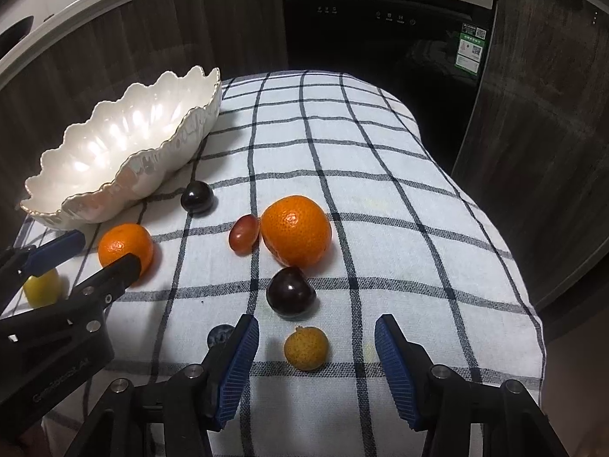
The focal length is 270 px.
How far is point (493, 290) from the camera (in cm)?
14.4
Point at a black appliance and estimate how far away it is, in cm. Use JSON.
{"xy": [398, 38], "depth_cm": 37.2}
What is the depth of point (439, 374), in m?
0.07
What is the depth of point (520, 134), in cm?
29.7
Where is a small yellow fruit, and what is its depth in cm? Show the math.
Location: (306, 347)
Edge pixels: (283, 349), (328, 349)
Span in pixels = 328 - 283 = 45 px
Real span ≈ 2.2 cm
Distance from the camera = focal length * real span / span in pixels = 270 * 2.2 / 45 = 13.2 cm
